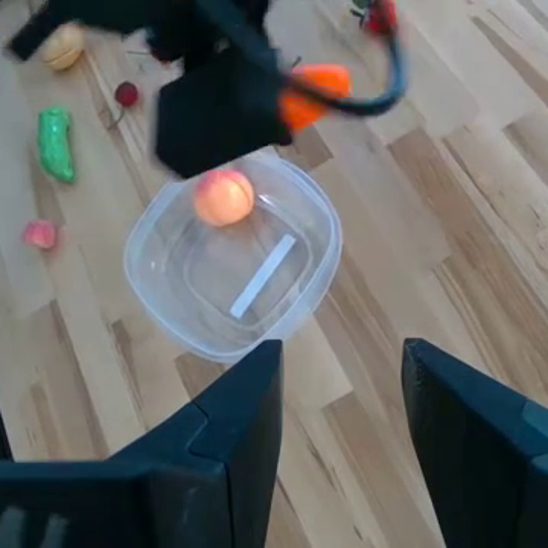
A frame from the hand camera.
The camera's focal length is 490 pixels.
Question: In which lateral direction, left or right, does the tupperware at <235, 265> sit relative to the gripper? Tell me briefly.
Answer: Left.

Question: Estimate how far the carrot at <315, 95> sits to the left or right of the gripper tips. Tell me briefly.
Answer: Something like 0.3 cm to the left.

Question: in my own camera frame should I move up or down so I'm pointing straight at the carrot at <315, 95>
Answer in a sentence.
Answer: That's a move up.

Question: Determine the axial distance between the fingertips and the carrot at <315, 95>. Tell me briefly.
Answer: 17.1 cm more.

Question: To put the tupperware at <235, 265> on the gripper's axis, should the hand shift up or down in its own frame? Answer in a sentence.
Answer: You'd move down.

